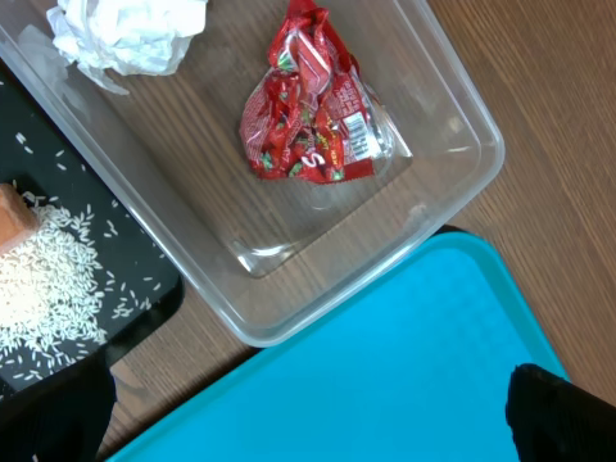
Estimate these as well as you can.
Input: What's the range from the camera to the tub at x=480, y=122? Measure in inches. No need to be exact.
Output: It's 9 in away.
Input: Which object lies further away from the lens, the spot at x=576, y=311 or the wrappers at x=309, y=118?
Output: Probably the spot at x=576, y=311.
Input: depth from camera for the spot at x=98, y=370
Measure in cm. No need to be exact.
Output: Maybe 9 cm.
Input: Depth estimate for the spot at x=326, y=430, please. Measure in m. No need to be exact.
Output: It's 0.34 m away.
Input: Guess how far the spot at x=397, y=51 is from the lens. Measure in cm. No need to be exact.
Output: 26 cm from the camera.
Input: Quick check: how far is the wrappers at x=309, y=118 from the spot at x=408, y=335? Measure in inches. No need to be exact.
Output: Looks like 8 in.
